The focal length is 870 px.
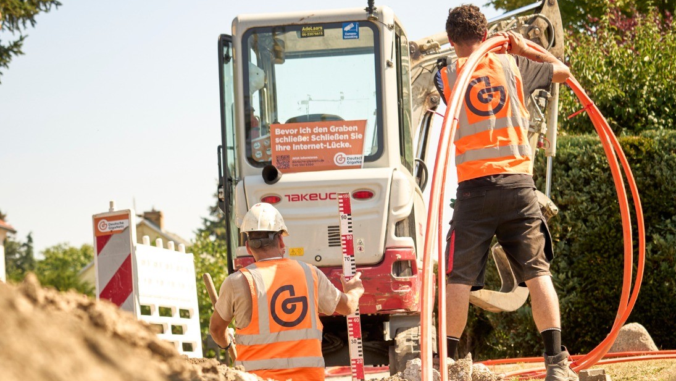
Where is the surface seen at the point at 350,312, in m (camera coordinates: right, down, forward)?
(0.07, 0.69, 4.86)

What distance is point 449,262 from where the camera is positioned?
5160mm

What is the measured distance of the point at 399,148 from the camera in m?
7.20

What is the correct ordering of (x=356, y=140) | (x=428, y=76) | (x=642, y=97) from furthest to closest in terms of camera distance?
(x=642, y=97) > (x=428, y=76) > (x=356, y=140)

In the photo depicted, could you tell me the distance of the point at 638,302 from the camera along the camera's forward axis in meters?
9.70

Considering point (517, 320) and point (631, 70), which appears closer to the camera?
point (517, 320)

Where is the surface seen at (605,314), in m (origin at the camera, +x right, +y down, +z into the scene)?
(3.00, 1.39, 9.70)

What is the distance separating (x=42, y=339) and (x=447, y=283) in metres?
3.63

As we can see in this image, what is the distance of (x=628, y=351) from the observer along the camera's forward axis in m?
8.63

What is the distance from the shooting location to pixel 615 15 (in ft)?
52.0

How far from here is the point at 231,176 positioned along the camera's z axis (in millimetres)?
7492

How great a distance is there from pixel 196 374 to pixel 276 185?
385cm

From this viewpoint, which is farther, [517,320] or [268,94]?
[517,320]

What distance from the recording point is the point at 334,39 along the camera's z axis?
7.23 m

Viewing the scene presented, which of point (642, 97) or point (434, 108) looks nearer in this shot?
point (434, 108)

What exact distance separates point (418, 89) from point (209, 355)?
14690mm

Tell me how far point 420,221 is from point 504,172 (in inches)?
98.1

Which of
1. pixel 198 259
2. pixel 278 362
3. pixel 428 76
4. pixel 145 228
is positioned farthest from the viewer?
pixel 145 228

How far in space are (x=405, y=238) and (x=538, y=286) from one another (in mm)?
2100

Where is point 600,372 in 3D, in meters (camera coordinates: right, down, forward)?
(1.49, 1.03, 4.91)

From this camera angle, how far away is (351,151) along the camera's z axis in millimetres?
7048

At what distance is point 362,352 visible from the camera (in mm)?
6639

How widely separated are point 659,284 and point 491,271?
184 centimetres
